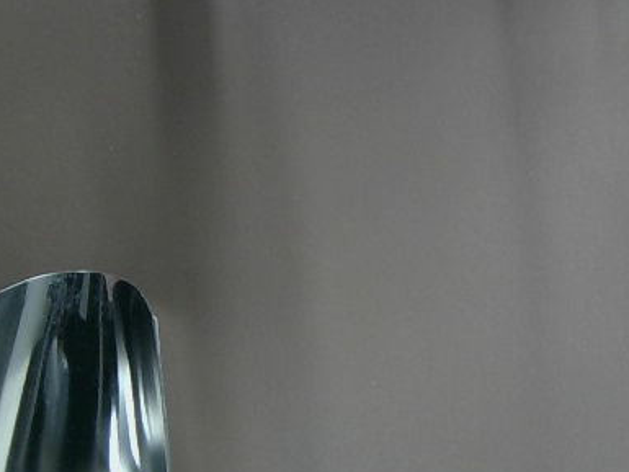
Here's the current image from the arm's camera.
Query: From the camera, how far is the steel scoop at [40, 464], in cm? Round it.
Result: Close to 30 cm.
Query: How long would a straight line from the steel scoop at [40, 464] to point [420, 356] be, in cm? Round it.
Result: Roughly 15 cm in a straight line.
Query: From where this photo was taken, how far away is point [557, 327], in cm? Round it.
Result: 32 cm, roughly.
Query: Is point [561, 219] more distant from the camera than 13 cm? (Y/N)
Result: Y
Query: So how far away from us is point [254, 93] in this picture, in cm? Round it.
Result: I'd say 32 cm.
Query: Please tell me the depth of point [420, 356] as seen from the camera. Use cm. Round it.
Result: Roughly 32 cm.
Query: How far apart, point to point, are point [611, 208] and point [569, 320], in cm? Round it.
Result: That's roughly 5 cm.
Query: Depth estimate for point [611, 208], please. Use cm. Round it.
Result: That's 31 cm.
